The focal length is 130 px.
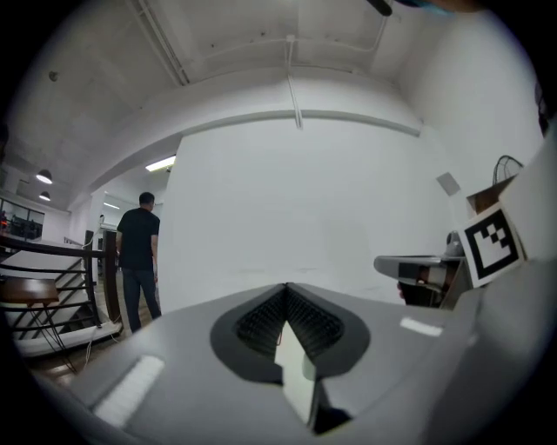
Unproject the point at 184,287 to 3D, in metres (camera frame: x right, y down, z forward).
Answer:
(-0.563, 0.390, 0.631)

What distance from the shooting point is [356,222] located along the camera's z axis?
2.169ft

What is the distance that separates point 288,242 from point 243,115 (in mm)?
989

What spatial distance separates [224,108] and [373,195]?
52.92 inches

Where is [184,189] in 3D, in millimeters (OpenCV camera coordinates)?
(-650, -224, 771)

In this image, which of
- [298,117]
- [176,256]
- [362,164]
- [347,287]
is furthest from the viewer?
[298,117]

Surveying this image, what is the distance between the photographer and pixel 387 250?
0.614 m

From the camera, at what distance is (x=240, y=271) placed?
2.100 feet

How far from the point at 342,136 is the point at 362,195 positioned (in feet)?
1.557

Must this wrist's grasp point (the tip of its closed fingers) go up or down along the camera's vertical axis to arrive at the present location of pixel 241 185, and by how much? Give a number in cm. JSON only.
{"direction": "up", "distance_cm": 26.8}

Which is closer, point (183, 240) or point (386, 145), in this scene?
point (183, 240)

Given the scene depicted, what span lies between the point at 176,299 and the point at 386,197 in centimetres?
145.3

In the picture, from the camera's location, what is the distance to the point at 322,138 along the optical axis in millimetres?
794

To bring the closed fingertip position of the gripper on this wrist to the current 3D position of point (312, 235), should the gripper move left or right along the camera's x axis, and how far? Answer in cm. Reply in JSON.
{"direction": "right", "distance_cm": 15.7}

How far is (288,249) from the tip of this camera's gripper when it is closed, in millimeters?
551

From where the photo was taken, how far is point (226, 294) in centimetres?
61.6

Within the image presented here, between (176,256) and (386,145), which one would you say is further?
(386,145)

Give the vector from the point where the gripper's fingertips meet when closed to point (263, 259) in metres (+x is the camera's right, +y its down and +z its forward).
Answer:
(-0.093, 0.139, 0.538)

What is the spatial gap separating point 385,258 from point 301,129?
982 millimetres

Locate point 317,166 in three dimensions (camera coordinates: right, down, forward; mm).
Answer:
(226, -337, 747)

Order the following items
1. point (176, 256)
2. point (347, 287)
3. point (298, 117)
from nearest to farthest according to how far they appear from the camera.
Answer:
1. point (347, 287)
2. point (176, 256)
3. point (298, 117)

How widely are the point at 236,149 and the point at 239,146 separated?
0.101ft

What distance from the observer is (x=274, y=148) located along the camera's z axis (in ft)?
2.601

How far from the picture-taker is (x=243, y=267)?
644 mm

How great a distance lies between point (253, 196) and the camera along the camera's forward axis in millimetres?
725

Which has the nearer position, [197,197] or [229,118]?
[197,197]

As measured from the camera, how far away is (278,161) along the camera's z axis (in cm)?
76.8
